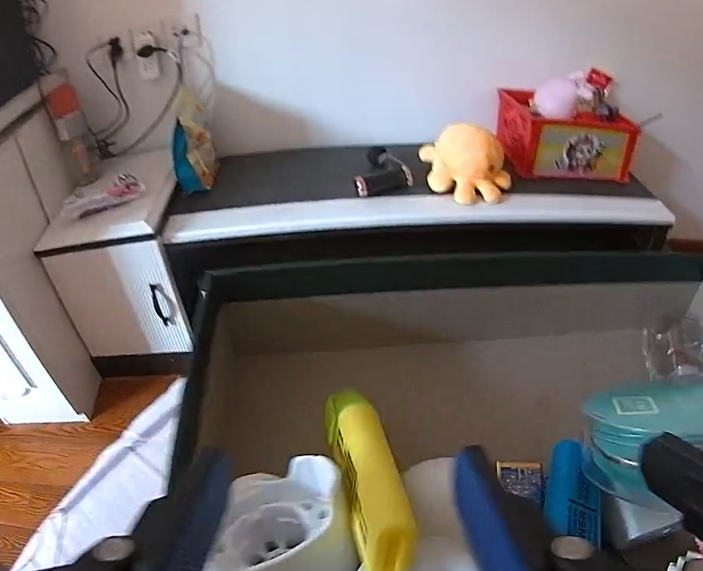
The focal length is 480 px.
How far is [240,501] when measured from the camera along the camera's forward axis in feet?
0.475

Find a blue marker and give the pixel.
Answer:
[570, 502]

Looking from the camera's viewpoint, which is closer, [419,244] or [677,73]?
[419,244]

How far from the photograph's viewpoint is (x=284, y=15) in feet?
3.216

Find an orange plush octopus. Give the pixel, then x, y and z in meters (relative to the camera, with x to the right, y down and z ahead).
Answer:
(464, 163), at (0.235, -0.257, 0.952)

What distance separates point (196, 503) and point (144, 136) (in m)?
1.205

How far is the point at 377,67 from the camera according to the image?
1.085m

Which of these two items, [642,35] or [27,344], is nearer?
[27,344]

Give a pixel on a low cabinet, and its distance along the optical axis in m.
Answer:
(418, 213), 0.934 m

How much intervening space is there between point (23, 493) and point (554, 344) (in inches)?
46.49

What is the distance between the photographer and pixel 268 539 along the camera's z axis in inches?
5.27

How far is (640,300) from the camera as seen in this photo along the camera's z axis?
9.24 inches

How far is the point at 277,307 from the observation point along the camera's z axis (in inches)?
8.60

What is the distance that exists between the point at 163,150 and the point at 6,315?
21.81 inches

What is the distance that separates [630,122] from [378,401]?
1183mm

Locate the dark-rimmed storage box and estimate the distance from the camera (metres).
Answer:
[449,277], 0.221 metres

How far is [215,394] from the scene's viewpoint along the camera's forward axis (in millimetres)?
191

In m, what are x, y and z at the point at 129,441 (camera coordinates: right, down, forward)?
(-0.111, 0.076, 0.209)

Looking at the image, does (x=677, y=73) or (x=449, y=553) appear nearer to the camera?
(x=449, y=553)

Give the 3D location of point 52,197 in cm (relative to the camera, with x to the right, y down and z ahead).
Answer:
(-68.6, -22.0, 92.9)

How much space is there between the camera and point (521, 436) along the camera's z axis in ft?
0.665

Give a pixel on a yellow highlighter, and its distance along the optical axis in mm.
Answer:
(369, 483), 137 mm
